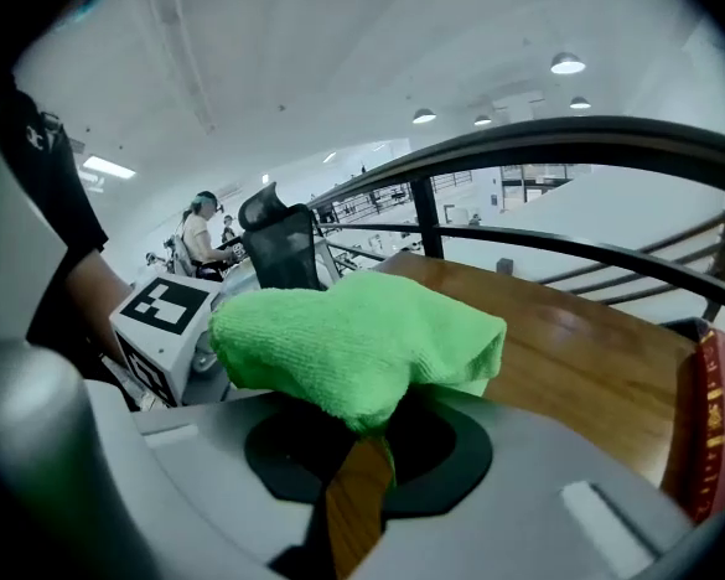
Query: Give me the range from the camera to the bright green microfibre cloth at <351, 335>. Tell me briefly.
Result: Roughly 7.2cm.
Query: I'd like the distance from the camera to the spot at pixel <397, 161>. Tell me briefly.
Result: Somewhere near 48.4cm.
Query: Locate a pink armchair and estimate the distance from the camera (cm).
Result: This image doesn't seem to have a pink armchair in it.
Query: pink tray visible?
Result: No.
